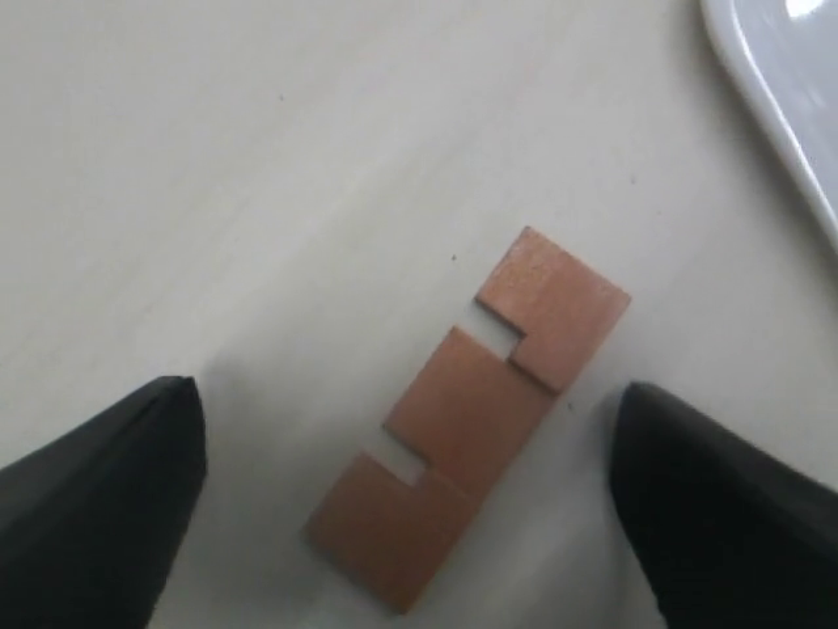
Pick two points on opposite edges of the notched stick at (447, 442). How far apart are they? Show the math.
Real span ≈ 7.8 cm
Edges: (351, 576), (578, 261)
Apparent span = sqrt((578 - 351)^2 + (576 - 261)^2) = 388 px
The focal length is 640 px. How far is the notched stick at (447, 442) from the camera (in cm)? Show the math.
Depth = focal length * real span / apparent span = 640 * 7.8 / 388 = 12.9 cm
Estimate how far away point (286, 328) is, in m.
0.137
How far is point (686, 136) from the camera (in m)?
0.135
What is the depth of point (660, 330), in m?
0.131
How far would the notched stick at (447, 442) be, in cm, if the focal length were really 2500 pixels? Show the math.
Depth = focal length * real span / apparent span = 2500 * 7.8 / 388 = 50.3 cm
